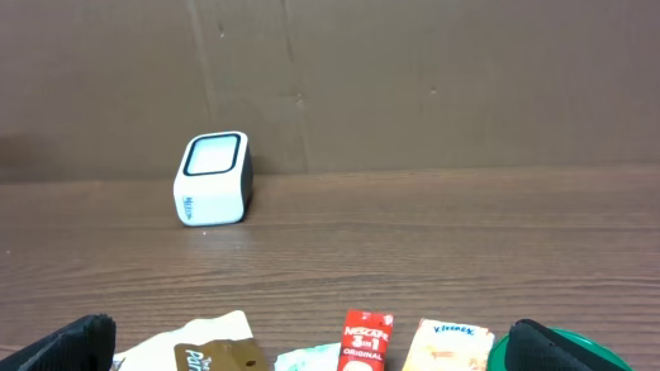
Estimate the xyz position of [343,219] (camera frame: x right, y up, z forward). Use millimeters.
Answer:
(17, -43, 512)

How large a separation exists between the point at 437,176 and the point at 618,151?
23.8 centimetres

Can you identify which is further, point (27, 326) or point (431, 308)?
point (27, 326)

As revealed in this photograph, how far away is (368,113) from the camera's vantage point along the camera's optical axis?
0.602 metres

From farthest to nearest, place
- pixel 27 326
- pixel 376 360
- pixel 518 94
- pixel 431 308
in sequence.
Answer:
pixel 518 94
pixel 27 326
pixel 431 308
pixel 376 360

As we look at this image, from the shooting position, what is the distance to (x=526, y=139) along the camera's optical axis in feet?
1.896

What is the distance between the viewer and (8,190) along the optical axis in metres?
0.741

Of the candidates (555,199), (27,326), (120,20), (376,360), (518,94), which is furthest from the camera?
(120,20)

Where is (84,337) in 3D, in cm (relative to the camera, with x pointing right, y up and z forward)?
(-5.0, -3.1, 8.1)

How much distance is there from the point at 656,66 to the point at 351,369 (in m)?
0.527

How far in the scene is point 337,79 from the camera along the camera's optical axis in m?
0.589

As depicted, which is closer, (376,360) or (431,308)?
(376,360)

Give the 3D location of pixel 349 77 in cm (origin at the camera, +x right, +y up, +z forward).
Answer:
(2.6, 15.2, 58.5)

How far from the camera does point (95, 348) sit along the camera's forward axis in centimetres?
8.6

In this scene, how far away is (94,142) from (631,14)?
0.815m

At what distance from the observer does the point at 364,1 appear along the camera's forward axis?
53.9 centimetres

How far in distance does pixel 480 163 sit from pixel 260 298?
381mm

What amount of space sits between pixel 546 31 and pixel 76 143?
765 millimetres

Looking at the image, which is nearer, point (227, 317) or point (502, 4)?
point (227, 317)

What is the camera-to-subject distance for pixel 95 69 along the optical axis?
65.2 cm

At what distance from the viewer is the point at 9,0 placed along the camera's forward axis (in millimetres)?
627

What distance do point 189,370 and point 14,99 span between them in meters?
0.687

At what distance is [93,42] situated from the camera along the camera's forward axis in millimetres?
632
